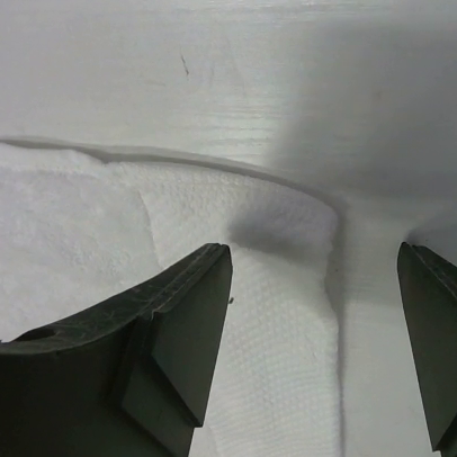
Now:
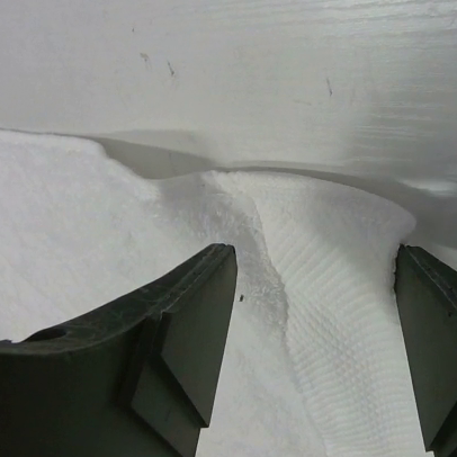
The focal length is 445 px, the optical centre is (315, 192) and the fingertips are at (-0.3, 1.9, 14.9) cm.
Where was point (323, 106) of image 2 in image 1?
[180, 87]
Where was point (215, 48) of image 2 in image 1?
[43, 21]
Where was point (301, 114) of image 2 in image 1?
[154, 96]
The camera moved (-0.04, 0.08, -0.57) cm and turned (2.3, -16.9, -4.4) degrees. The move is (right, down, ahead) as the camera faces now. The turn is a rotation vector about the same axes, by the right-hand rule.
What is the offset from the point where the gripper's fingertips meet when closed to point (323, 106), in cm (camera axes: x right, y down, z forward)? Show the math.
Same point in image 1: (180, 87)
Lens distortion: small
Corrected for the turn = (180, 87) rotated by (-2.3, 16.9, 4.4) degrees = (323, 105)
Disparity in y = 105 − 106 = -1 px, too small to triangulate
Estimated depth ≈ 14.9 cm
Right of the camera = (x − centre x) × depth / focal length = (323 − 315) × 14.9 / 445 = 0.3 cm
Down from the camera = (y − centre y) × depth / focal length = (106 − 192) × 14.9 / 445 = -2.9 cm
Offset = (right, down, depth) − fingertips = (0.3, -2.9, 14.9) − (-0.3, 1.9, 14.9) = (0.6, -4.8, 0.0) cm
Between the fingers? no
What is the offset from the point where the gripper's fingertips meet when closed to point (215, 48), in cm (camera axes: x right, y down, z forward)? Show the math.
Same point in image 1: (43, 21)
Lens distortion: small
Corrected for the turn = (43, 21) rotated by (-2.3, 16.9, 4.4) degrees = (213, 46)
Disparity in x = 213 − 215 = -2 px, too small to triangulate
Estimated depth ≈ 16.4 cm
Right of the camera = (x − centre x) × depth / focal length = (215 − 315) × 16.4 / 445 = -3.7 cm
Down from the camera = (y − centre y) × depth / focal length = (48 − 192) × 16.4 / 445 = -5.3 cm
Offset = (right, down, depth) − fingertips = (-3.7, -5.3, 16.4) − (-0.3, 1.9, 14.9) = (-3.4, -7.2, 1.5) cm
Between the fingers? no
